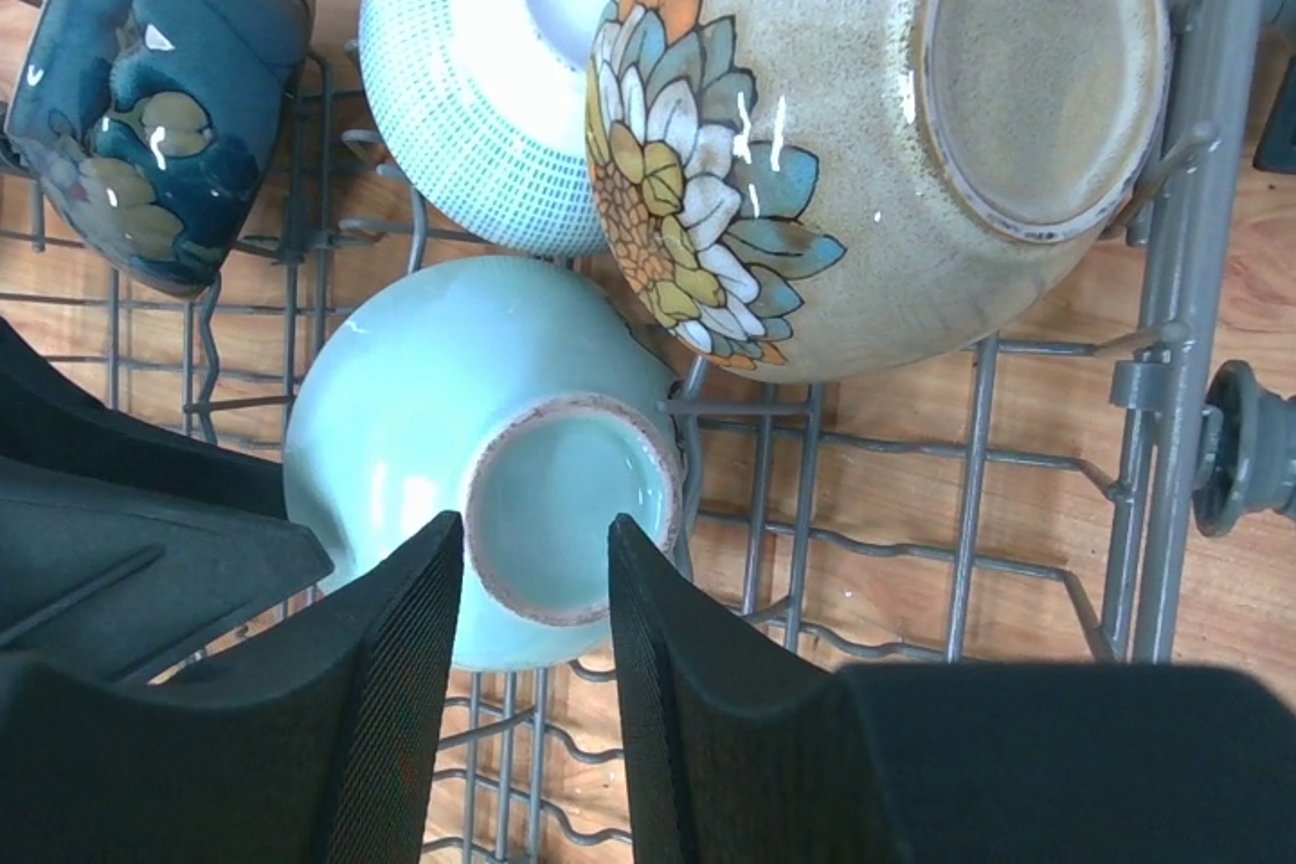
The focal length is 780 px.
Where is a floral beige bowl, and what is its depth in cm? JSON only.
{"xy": [866, 157], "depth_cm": 12.3}
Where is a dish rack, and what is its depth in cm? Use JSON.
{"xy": [1174, 224], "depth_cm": 11.7}
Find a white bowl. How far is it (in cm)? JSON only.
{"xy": [474, 63], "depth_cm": 17.8}
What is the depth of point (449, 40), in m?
0.179
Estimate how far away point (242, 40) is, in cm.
23.6
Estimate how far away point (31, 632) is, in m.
0.174
